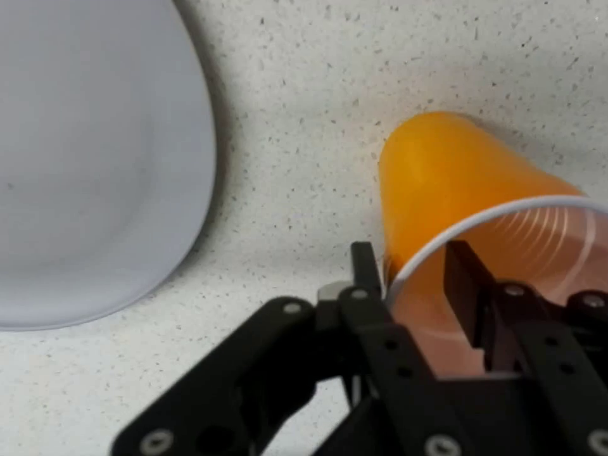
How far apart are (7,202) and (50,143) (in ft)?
0.156

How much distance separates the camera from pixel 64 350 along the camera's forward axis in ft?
1.076

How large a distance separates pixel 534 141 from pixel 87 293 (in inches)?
10.71

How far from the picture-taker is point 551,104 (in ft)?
0.747

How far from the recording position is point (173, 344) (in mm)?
324

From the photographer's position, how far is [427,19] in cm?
20.8

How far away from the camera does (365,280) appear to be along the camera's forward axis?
138 millimetres

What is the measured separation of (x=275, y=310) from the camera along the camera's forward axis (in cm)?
12.0

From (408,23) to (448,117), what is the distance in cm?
4.8

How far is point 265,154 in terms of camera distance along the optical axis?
0.808 feet

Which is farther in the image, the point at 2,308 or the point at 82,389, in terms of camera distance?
the point at 82,389

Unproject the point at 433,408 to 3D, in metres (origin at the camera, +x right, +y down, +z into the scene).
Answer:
(0.022, 0.030, 0.077)

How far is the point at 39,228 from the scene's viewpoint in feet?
0.878

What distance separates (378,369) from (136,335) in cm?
26.9

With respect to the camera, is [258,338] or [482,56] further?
[482,56]

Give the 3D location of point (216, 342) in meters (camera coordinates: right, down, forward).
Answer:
(-0.060, 0.079, 0.322)

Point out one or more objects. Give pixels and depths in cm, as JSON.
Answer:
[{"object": "grey plate", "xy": [45, 159], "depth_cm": 24.5}]

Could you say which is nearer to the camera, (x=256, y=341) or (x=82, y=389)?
(x=256, y=341)
